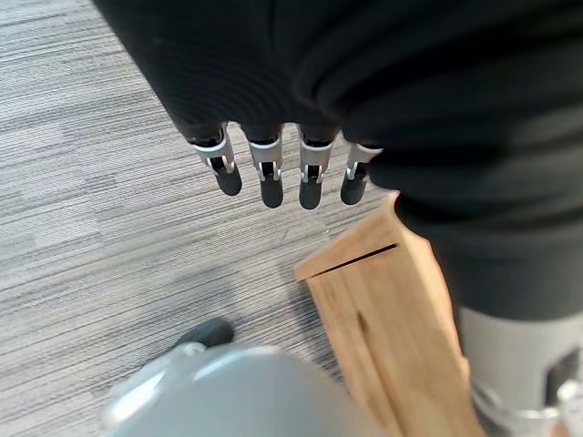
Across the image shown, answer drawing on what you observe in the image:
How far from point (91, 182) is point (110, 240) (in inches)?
4.48

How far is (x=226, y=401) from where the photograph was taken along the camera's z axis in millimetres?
191

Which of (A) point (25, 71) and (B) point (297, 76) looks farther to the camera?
(A) point (25, 71)

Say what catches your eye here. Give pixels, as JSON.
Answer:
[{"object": "wooden stand", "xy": [392, 310]}]

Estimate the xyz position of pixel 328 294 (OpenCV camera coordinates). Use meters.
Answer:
(0.051, 0.099, 0.473)

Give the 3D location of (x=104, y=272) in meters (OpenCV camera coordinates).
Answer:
(-0.339, 0.066, 0.502)

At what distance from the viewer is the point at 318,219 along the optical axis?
601 mm

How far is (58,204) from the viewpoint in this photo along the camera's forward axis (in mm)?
505

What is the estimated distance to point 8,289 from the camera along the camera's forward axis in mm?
472

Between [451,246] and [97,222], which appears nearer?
[451,246]

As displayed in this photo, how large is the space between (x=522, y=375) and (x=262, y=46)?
0.101m

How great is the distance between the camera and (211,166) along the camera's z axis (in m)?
0.159

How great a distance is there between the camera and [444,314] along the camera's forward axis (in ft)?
0.805

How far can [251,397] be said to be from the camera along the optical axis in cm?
19.2

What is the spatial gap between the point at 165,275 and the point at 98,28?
0.515 m

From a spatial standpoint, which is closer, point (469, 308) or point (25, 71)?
point (469, 308)

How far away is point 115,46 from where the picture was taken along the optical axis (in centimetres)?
56.8

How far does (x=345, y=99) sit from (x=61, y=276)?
605mm
